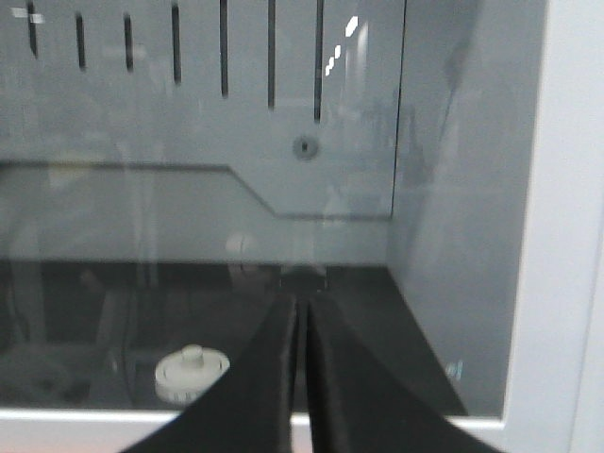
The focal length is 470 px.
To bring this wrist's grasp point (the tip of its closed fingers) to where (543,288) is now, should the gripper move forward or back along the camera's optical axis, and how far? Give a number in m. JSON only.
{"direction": "forward", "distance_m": 0.195}

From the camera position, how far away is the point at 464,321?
573 millimetres

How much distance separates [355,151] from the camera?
1021mm

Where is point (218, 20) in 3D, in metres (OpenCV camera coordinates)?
(-0.168, -0.389, 0.952)

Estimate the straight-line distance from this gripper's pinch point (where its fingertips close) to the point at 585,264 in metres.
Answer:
0.248

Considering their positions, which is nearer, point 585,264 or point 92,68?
point 585,264

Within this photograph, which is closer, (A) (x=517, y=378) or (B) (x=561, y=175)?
(B) (x=561, y=175)

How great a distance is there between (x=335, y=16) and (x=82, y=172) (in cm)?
63.9

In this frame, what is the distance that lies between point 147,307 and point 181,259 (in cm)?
25.0

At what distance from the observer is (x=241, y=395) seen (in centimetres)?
7.2

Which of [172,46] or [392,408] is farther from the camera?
[172,46]

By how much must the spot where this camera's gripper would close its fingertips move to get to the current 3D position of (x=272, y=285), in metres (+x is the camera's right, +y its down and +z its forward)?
(-0.058, 0.117, 0.806)

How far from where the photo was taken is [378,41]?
96.6 cm

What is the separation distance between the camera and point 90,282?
0.928m

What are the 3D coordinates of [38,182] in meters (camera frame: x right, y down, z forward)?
(-0.582, -0.065, 1.041)

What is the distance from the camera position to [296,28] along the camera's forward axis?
0.958 meters

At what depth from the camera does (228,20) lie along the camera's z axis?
3.124 feet

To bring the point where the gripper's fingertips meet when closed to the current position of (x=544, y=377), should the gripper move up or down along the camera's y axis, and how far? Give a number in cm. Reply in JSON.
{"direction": "down", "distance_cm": 9.1}

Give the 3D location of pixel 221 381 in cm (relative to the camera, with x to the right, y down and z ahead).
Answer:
(-1.3, 2.8, 7.7)

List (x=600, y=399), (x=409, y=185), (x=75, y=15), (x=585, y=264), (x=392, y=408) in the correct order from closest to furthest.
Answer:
(x=392, y=408)
(x=585, y=264)
(x=600, y=399)
(x=409, y=185)
(x=75, y=15)

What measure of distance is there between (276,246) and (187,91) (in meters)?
0.399

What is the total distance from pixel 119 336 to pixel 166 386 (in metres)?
0.280

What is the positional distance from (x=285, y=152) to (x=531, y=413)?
2.467ft

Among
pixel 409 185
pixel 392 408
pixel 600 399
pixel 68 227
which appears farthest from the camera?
pixel 68 227

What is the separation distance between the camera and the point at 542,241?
0.902 feet

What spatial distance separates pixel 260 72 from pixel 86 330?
591 mm

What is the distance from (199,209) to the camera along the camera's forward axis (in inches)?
41.89
